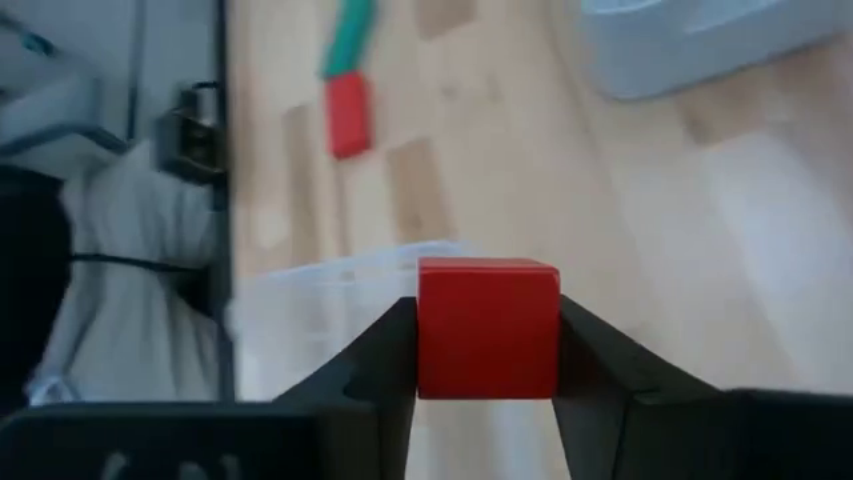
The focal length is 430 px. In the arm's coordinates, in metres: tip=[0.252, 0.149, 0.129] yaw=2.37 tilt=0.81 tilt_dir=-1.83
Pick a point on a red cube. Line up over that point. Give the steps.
Red cube: pixel (489, 328)
Spot straight below the gripper: (472, 315)
Offset right in the image: about 0.011 m
Offset up in the image: about -0.006 m
Image right, in the arm's axes = (cos(yaw), sin(yaw)) = (cos(2.37), sin(2.37)) = (-0.717, 0.697)
Image up, in the arm's axes = (-sin(yaw), cos(yaw)) = (-0.697, -0.717)
Move = offset right * image right + offset up * image up = 0.011 * (-0.717, 0.697) + (-0.006) * (-0.697, -0.717) = (-0.004, 0.012) m
Goal = tip + move = (0.252, 0.149) + (-0.004, 0.012) = (0.248, 0.161) m
Length of the move = sqrt((-0.004)^2 + 0.012^2) = 0.013 m
Lined up already (within 0.02 m)? 0.013 < 0.02, so yes
